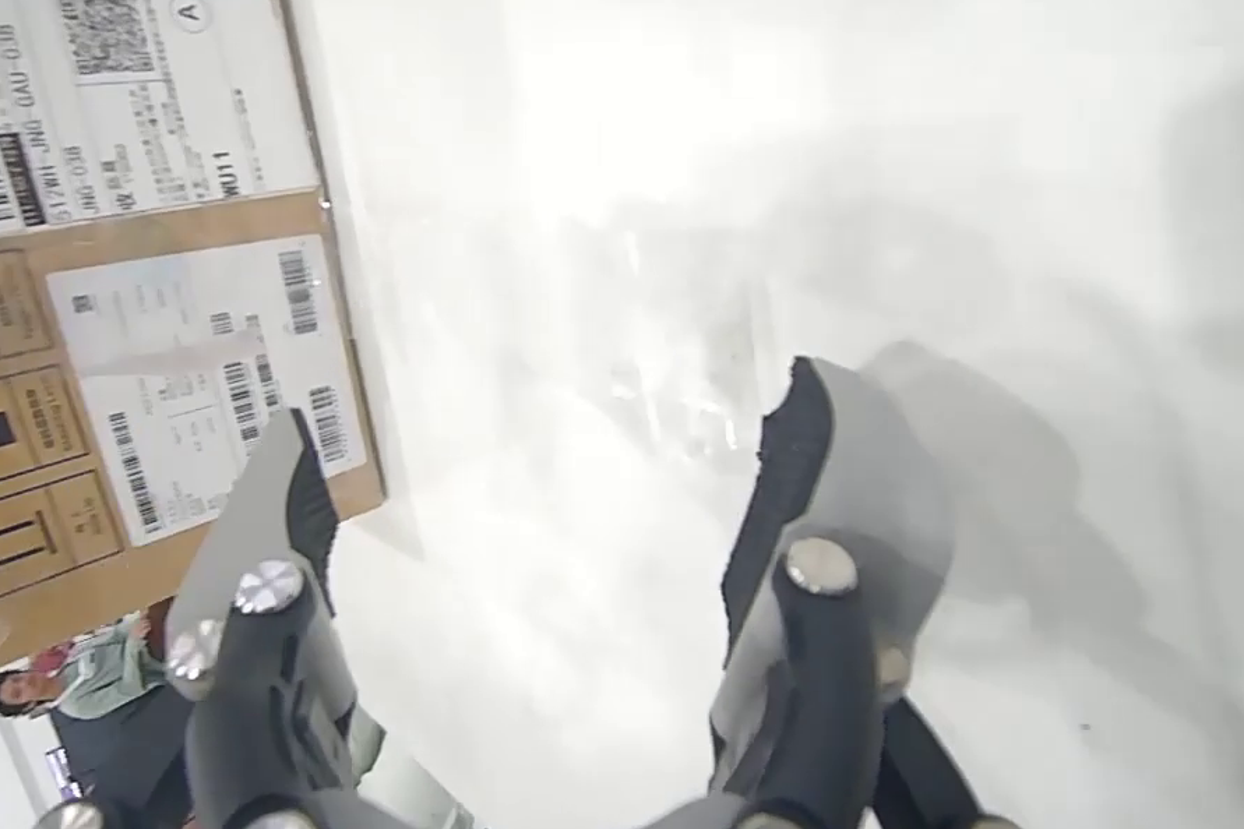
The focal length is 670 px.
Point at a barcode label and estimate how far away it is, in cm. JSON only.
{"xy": [119, 420], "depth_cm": 23.0}
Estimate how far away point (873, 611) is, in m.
0.076
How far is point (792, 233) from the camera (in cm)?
12.2
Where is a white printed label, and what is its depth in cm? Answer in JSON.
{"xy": [25, 103], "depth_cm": 19.8}
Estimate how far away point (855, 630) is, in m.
0.072
